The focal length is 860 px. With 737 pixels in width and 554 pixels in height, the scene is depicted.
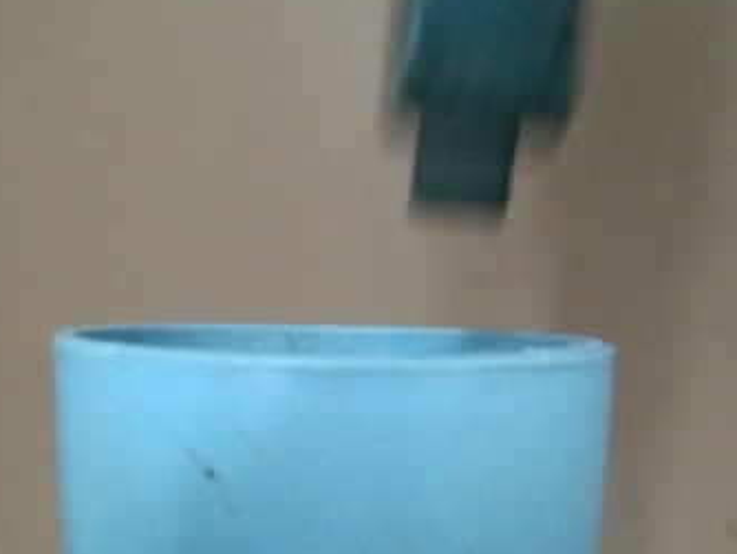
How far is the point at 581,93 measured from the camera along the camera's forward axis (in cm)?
54.0

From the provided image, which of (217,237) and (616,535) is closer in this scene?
(616,535)

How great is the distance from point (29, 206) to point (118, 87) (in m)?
0.104

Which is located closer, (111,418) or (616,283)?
(111,418)

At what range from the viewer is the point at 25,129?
606 mm

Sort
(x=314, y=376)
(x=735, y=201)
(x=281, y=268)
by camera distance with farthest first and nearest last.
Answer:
(x=281, y=268), (x=735, y=201), (x=314, y=376)

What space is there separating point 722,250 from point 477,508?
484 millimetres

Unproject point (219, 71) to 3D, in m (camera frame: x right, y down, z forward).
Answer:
(-0.098, -0.135, 0.581)

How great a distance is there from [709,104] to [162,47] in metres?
0.357

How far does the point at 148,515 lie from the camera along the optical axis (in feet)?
0.318

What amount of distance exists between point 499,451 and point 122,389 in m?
0.043

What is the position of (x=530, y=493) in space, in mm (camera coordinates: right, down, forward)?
(19, 26, 99)

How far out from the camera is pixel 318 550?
0.092 meters

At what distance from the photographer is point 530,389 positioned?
0.097m

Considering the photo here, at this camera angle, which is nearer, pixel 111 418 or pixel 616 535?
pixel 111 418

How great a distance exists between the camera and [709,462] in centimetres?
53.4

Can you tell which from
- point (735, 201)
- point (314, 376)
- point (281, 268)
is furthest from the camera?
point (281, 268)

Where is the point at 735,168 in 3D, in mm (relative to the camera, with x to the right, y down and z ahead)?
(228, -67, 527)

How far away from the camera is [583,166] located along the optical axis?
54.3 centimetres

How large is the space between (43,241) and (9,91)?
105 millimetres

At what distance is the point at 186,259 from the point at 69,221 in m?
0.088

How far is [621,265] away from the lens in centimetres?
54.0

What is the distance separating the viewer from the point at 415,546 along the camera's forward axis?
93mm
